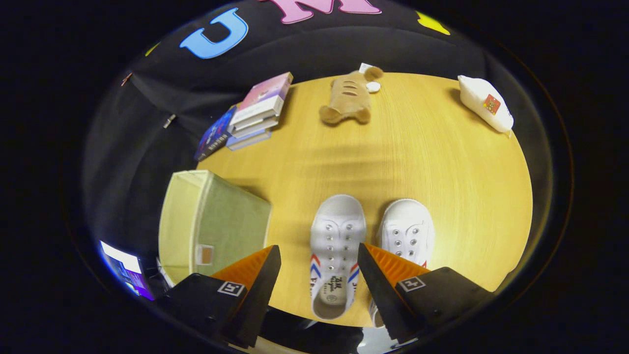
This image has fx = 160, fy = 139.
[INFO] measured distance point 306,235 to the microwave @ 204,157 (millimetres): Not visible
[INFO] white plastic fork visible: No
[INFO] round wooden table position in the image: 432,162
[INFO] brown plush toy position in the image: 349,96
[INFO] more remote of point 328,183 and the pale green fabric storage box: point 328,183
